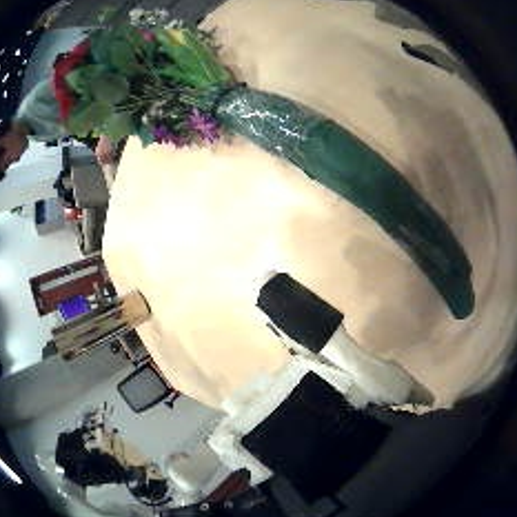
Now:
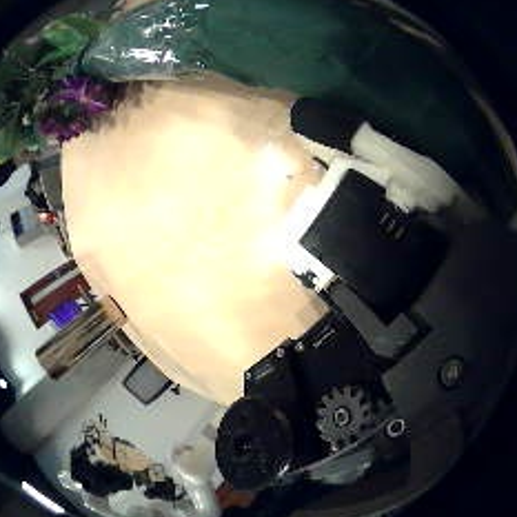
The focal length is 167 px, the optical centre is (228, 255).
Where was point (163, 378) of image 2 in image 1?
[162, 388]
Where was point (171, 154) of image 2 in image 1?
[256, 179]
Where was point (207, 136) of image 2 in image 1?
[286, 173]
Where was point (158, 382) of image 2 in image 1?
[154, 392]
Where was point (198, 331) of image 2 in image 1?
[237, 323]
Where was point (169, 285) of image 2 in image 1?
[223, 278]
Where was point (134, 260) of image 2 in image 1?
[190, 256]
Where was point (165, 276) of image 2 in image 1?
[221, 270]
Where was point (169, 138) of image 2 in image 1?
[256, 168]
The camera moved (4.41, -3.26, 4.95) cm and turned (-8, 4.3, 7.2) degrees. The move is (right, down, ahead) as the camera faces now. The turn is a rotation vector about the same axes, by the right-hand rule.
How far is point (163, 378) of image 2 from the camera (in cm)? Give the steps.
Same point in image 1: (162, 388)
Lens distortion: too large to triangulate
Estimated depth ~ 159.9 cm
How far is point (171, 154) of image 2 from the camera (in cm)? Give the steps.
Same point in image 1: (256, 179)
Lens distortion: too large to triangulate
Estimated depth ~ 9.9 cm
